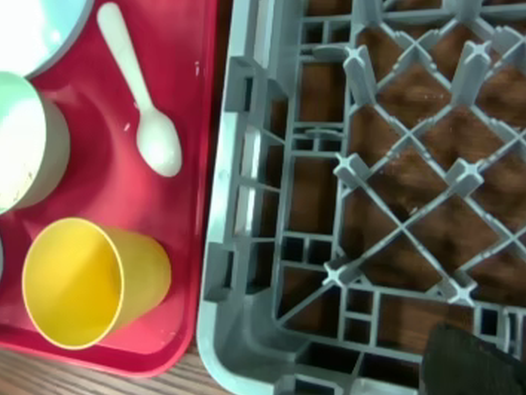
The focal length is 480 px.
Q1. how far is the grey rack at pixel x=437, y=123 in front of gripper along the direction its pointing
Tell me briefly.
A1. Close to 206 millimetres.

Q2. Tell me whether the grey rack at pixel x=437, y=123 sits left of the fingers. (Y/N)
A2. N.

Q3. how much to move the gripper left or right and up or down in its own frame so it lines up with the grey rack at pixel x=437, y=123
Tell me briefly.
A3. It's 147 millimetres right and 26 millimetres down.

